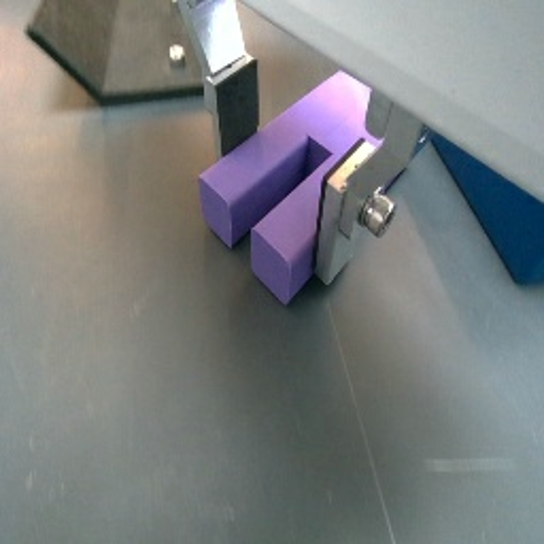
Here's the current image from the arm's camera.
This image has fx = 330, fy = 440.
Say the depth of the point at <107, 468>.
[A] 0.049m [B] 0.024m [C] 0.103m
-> C
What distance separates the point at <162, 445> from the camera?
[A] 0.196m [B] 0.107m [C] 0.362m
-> B
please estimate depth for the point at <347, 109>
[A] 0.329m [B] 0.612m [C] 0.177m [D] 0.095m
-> C
